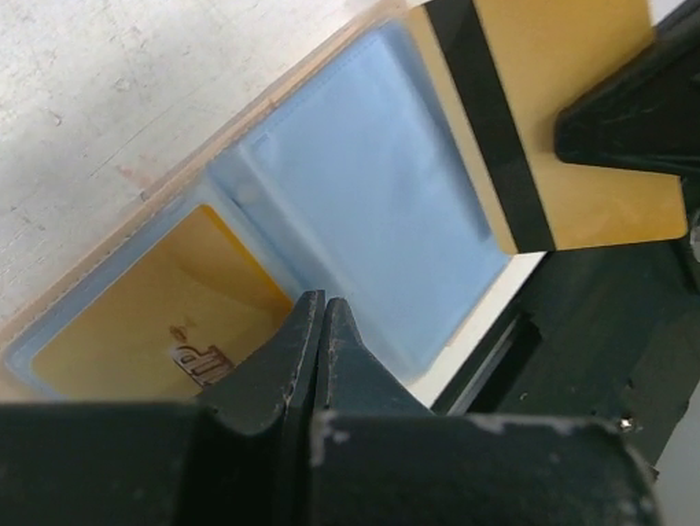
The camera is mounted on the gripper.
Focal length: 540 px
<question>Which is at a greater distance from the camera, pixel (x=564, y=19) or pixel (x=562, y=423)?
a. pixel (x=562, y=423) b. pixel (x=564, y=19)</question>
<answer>b</answer>
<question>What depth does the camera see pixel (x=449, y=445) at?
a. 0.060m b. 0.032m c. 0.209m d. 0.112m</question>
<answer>b</answer>
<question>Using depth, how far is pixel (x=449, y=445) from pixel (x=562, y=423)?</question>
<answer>0.007m</answer>
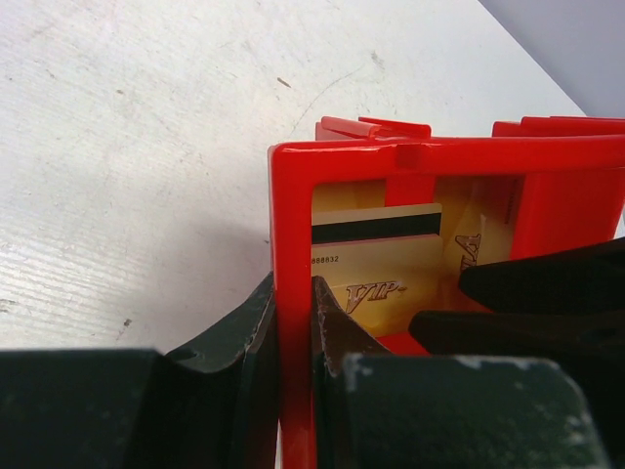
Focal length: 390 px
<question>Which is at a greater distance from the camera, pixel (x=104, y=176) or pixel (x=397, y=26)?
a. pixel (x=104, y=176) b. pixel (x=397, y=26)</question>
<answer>b</answer>
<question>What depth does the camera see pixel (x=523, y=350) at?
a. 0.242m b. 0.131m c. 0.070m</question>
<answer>b</answer>
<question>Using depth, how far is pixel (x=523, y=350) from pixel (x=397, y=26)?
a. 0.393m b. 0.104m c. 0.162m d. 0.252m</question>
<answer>a</answer>
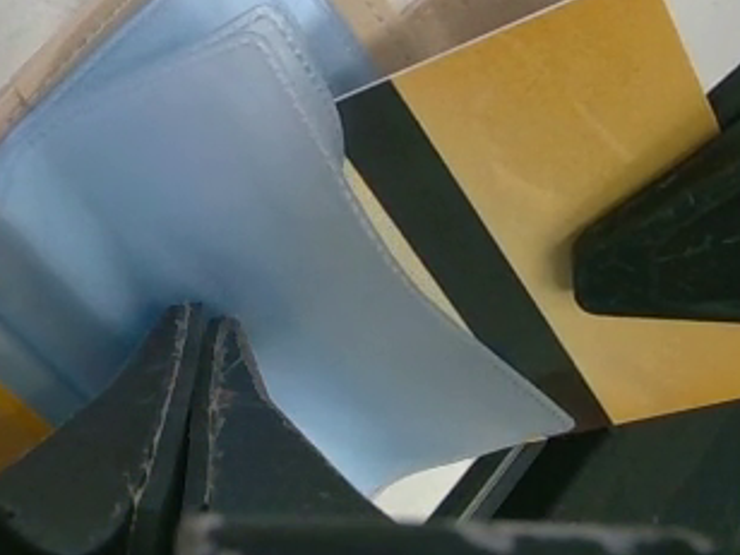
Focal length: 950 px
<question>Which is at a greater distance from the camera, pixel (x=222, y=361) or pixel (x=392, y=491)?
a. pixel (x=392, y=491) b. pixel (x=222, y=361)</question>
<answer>a</answer>
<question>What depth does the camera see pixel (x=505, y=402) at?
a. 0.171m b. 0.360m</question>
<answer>a</answer>
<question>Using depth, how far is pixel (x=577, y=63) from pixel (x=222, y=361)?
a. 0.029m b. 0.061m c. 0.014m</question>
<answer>b</answer>
